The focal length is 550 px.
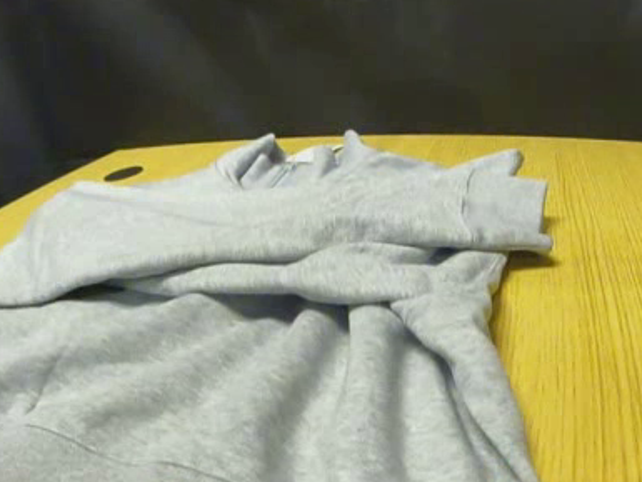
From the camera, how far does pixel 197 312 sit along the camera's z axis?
0.277m

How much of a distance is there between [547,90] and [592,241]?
1.013 feet

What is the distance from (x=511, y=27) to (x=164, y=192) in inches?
16.80

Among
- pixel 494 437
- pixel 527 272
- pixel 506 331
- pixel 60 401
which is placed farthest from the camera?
pixel 527 272

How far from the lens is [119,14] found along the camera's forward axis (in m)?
0.691

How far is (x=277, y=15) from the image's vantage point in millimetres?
624

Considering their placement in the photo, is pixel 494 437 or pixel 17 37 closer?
pixel 494 437

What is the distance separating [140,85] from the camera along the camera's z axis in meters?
0.743

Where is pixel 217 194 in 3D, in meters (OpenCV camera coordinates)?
(-0.090, -0.047, 0.456)

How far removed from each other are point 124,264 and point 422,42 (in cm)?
45.8

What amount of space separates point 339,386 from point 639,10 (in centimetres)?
55.6

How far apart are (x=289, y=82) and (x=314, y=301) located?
47.7cm

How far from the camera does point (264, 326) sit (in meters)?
0.266

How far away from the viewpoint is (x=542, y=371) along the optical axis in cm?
21.9

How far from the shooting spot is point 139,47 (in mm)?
711

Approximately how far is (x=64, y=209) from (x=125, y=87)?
1.391 ft

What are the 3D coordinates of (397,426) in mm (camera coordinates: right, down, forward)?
(29, 78, 187)

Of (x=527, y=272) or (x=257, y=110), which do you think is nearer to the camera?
(x=527, y=272)

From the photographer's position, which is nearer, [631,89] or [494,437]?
[494,437]

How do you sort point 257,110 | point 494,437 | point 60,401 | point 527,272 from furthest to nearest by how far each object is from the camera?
point 257,110 > point 527,272 > point 60,401 > point 494,437

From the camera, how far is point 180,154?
0.682 meters

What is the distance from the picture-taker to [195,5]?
2.134 ft

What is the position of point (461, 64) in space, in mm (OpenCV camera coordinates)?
(162, -237, 577)
